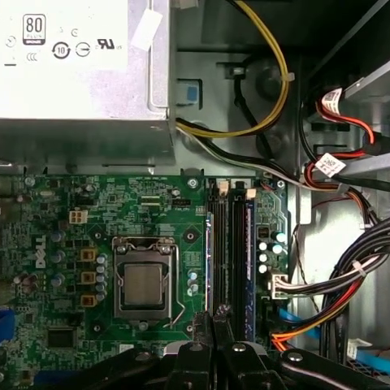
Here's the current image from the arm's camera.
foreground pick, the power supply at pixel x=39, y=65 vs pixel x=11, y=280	The power supply at pixel x=39, y=65
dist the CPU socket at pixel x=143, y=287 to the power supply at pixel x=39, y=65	18.1 cm
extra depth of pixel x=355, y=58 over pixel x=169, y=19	7.3 cm
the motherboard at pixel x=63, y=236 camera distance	25.8 cm
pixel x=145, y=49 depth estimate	12.3 cm
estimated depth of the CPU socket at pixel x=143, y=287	25.4 cm
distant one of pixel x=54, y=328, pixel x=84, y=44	Pixel x=54, y=328
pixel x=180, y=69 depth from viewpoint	27.8 cm
